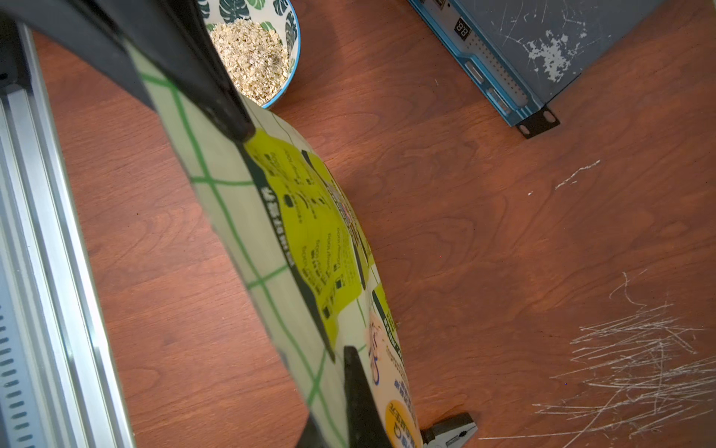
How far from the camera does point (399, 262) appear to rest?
10.40 inches

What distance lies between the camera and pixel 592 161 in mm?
261

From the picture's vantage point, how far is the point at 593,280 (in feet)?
0.849

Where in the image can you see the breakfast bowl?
(248, 10)

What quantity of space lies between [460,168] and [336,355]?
0.811 feet

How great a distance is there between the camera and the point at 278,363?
0.877ft

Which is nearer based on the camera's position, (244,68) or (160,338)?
(244,68)

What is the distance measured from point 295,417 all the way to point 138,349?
0.183 metres

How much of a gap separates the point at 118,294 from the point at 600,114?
54.3cm

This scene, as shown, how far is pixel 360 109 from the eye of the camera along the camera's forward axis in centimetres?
26.8

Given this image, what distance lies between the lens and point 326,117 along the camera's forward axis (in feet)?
0.880

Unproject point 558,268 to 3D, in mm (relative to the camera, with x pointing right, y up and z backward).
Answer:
(221, -47, -260)

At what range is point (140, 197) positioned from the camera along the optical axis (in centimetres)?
27.3

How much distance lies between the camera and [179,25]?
2.20 inches

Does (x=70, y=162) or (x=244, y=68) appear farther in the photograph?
(x=70, y=162)

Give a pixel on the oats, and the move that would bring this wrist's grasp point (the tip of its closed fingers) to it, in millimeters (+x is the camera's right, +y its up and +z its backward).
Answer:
(252, 59), offset (-90, 194, -145)

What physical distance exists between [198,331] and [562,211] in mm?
403

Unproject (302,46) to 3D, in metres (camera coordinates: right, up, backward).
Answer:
(-0.047, 0.174, -0.271)
